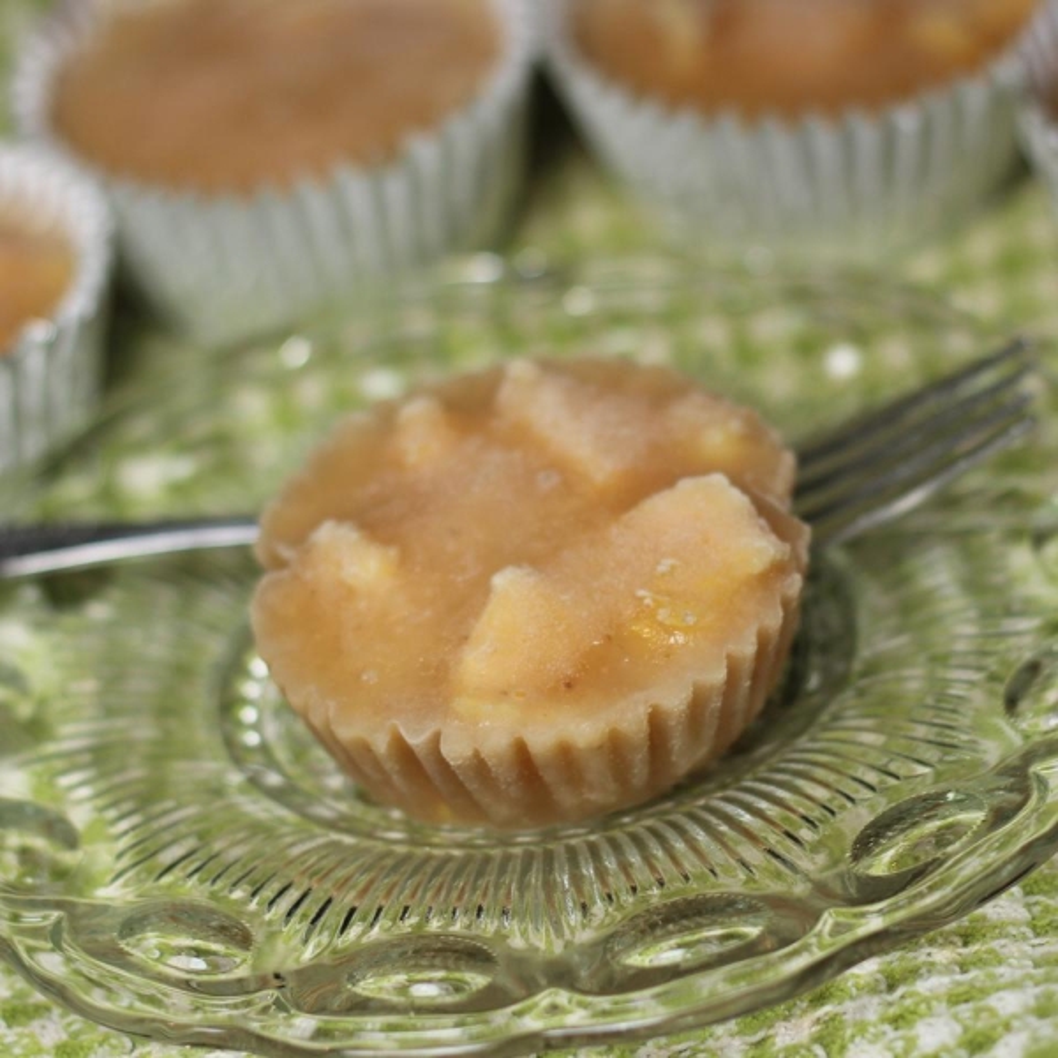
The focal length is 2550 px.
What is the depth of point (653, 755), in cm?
29.3
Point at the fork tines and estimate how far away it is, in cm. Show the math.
Pixel: (914, 445)
Edges: (799, 515), (1032, 371)
Size in pixels = sqrt((1032 - 799)**2 + (515 - 371)**2) = 274 px
Physical size ~ 3.5 cm
Depth = focal length * physical size / size in pixels = 2550 * 3.5 / 274 = 32.6 cm
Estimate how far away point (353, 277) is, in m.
0.414
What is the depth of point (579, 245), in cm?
43.2
